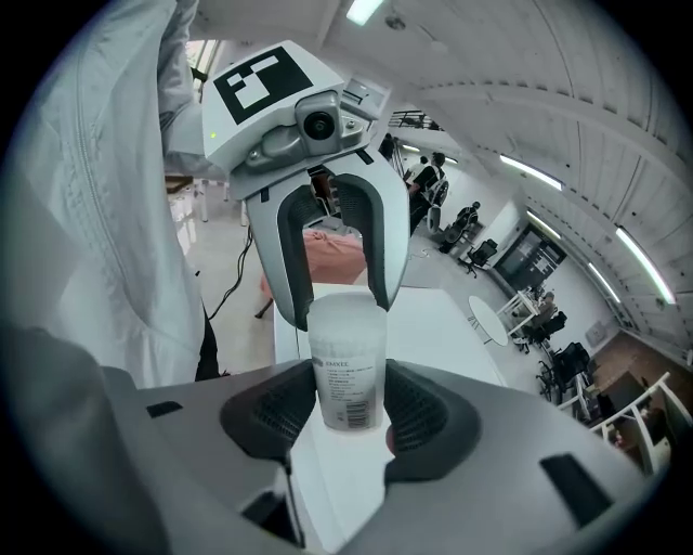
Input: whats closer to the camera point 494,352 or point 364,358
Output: point 364,358
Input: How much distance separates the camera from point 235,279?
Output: 146.5 cm
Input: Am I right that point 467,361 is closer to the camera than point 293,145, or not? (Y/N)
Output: N
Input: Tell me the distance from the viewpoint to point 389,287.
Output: 10.6 cm
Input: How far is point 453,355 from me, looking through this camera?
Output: 50.1 cm
